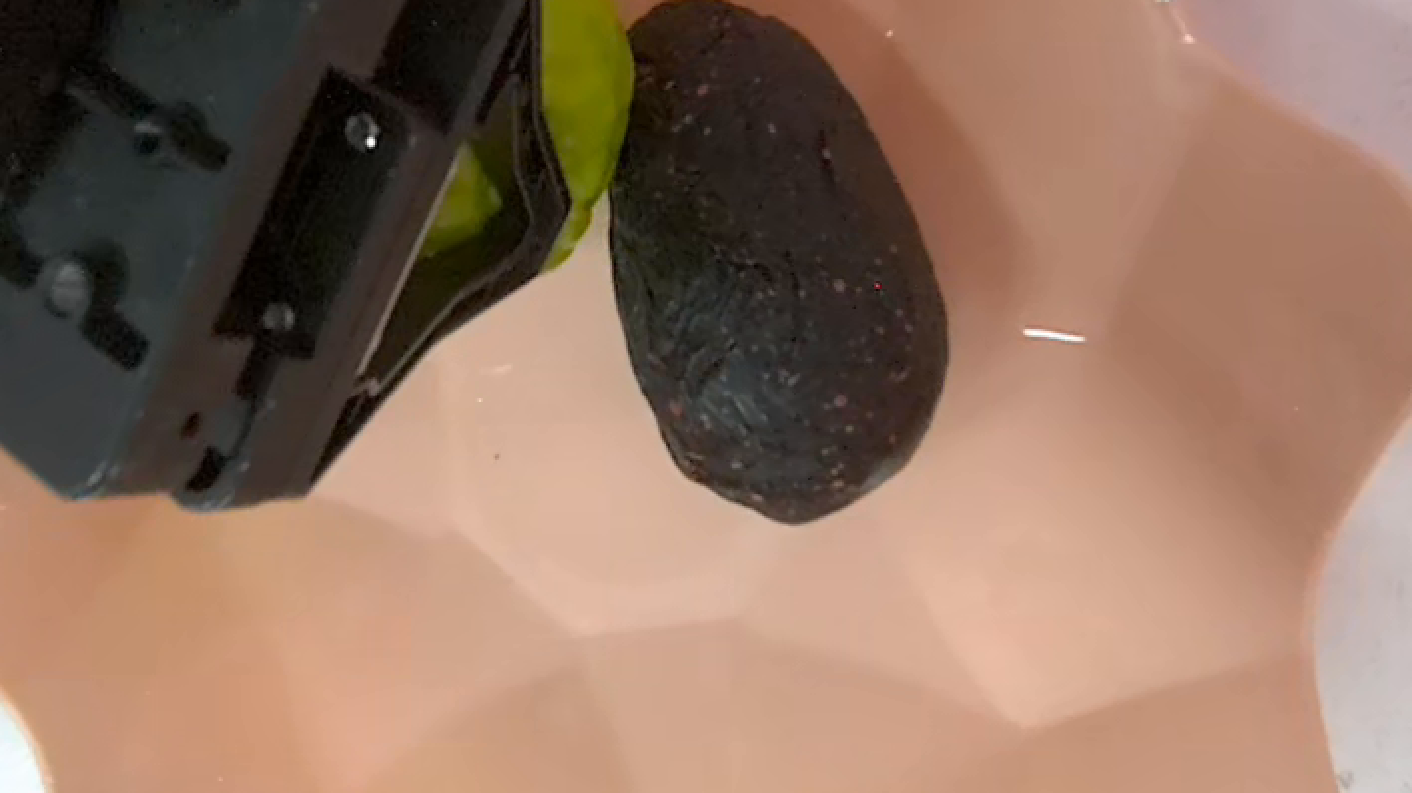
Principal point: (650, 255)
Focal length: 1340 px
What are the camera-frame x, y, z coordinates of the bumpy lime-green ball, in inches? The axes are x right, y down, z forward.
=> (-0.1, -1.5, 8.7)
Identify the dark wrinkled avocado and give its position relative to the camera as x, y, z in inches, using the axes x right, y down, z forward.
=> (1.2, 0.1, 8.6)
